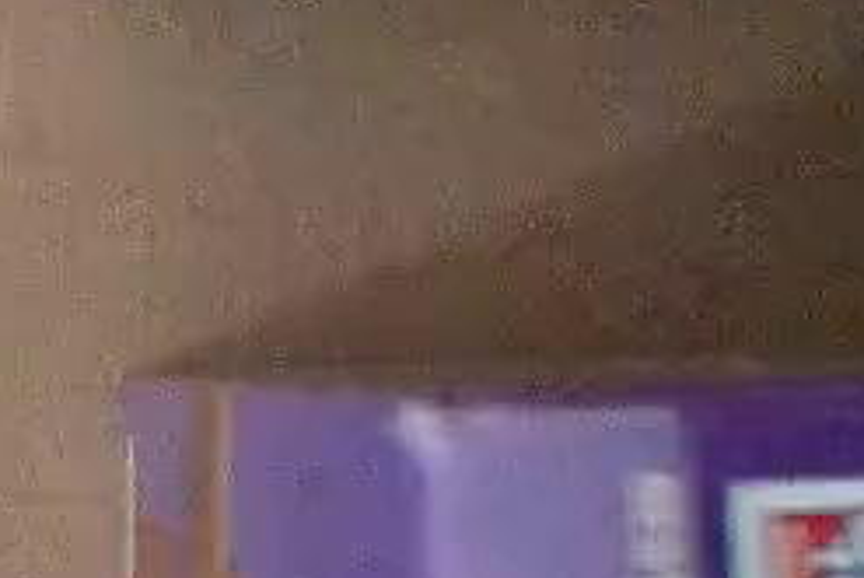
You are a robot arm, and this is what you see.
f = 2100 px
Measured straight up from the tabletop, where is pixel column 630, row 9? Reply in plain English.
Relative to the tabletop, the height of pixel column 630, row 9 is 0.0 cm.
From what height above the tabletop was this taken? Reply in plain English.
The lens's height over the tabletop is 30.2 cm.
